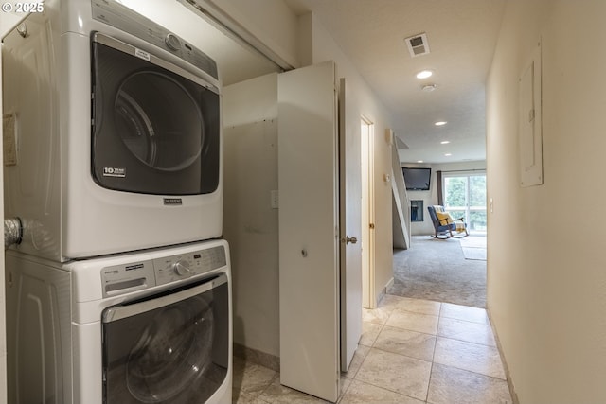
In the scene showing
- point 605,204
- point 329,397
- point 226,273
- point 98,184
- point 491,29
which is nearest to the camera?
point 605,204

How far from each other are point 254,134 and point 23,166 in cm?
126

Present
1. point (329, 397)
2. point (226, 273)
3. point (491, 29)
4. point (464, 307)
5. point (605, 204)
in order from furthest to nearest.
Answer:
1. point (464, 307)
2. point (491, 29)
3. point (329, 397)
4. point (226, 273)
5. point (605, 204)

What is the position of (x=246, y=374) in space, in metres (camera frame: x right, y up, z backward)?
(-0.38, -1.17, -1.92)

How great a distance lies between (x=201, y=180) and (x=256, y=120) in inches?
37.7

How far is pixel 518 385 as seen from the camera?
1.50 m

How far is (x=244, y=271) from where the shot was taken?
210 cm

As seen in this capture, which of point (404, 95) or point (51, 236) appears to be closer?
point (51, 236)

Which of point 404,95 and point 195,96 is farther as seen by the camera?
point 404,95

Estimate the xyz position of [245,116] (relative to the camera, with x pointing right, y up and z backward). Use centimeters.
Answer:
(-41, 62, -204)

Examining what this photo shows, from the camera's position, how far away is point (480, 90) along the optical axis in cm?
317

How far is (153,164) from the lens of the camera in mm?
976

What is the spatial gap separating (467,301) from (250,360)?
2470 millimetres

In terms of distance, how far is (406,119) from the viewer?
4316 mm

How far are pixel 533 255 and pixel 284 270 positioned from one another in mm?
1240

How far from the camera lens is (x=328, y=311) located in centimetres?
157

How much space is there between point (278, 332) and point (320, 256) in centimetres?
75

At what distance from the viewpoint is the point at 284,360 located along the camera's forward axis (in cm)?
174

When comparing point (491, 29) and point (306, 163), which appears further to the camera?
point (491, 29)

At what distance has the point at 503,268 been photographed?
78.5 inches

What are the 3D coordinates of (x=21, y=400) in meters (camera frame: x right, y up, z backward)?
(-1.00, -0.71, -1.01)

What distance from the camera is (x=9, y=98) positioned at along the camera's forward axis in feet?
3.35

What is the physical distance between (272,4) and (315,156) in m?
0.91
